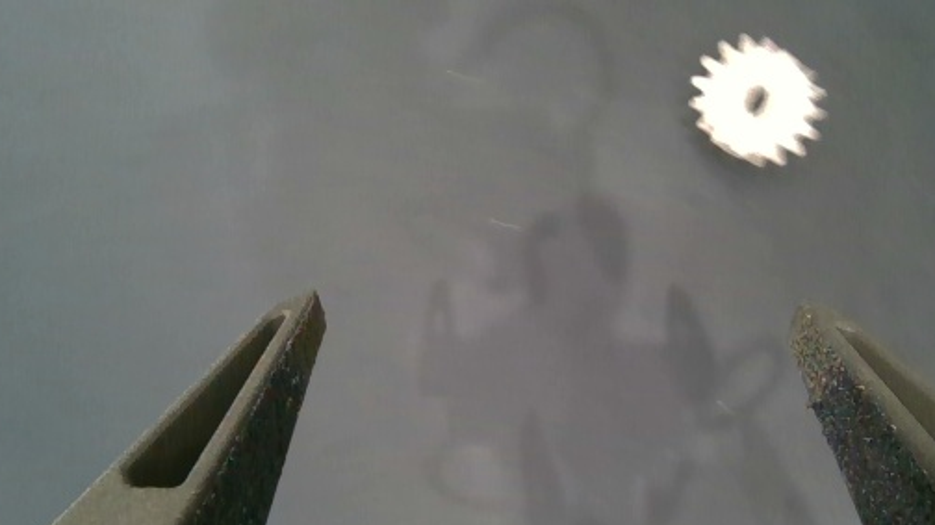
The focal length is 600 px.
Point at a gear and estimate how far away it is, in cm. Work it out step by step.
Pixel: (759, 93)
Endpoints: (723, 146), (791, 56)
Size in pixels = sqrt((791 - 723)^2 + (146 - 56)^2) = 113 px
Physical size ≈ 4.2 cm
Distance from the camera = focal length * physical size / size in pixels = 600 * 4.2 / 113 = 22.3 cm
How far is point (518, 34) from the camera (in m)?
0.254
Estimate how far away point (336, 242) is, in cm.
27.4
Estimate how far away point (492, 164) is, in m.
0.265
